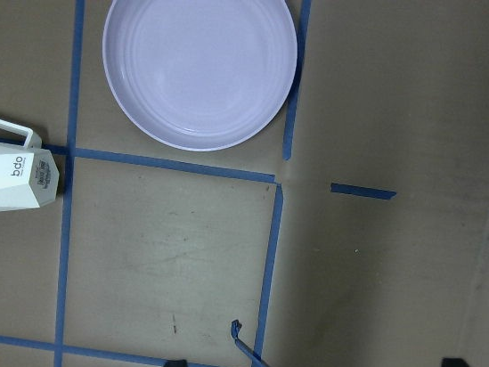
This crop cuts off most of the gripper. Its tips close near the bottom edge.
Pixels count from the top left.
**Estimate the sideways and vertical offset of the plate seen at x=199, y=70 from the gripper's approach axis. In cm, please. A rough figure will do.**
To line the gripper up with the plate seen at x=199, y=70 in its own frame, it should move 10 cm to the left and 18 cm up.

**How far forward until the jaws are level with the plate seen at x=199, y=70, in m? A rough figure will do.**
0.30 m.

